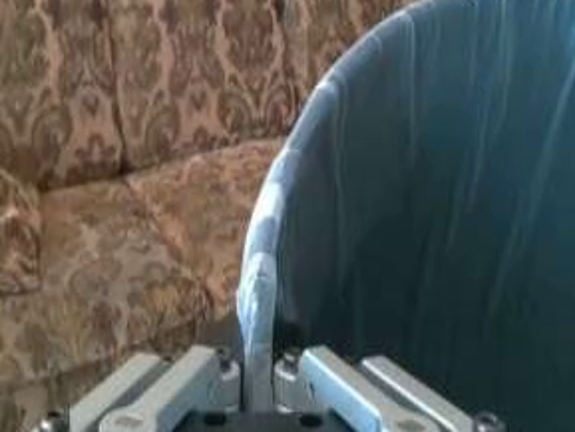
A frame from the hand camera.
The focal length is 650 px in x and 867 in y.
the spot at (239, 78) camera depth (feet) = 6.0
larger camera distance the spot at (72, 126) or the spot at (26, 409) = spot at (72, 126)
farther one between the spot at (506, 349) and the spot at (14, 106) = spot at (14, 106)
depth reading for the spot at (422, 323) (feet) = 1.0
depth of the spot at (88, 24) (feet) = 5.3
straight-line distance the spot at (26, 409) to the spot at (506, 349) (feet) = 3.1
